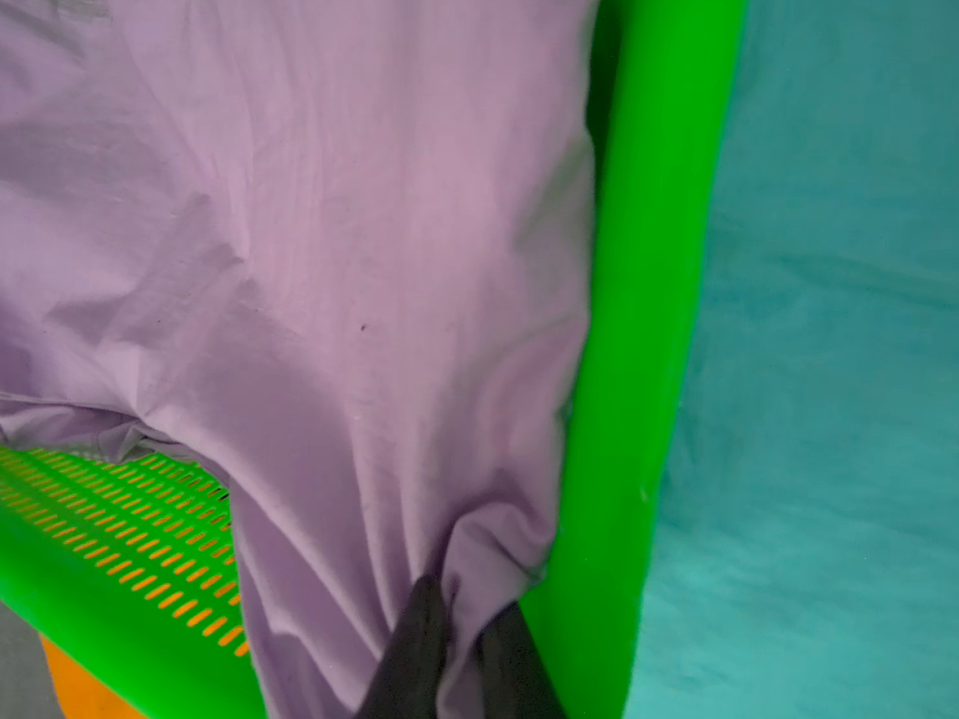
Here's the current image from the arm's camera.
[request] camera to the green basket at (x=99, y=547) distance pls
[reply] 16.1 cm
[request] Is the green basket at (x=99, y=547) located on the left relative to the gripper in this image? True or false?
[reply] true
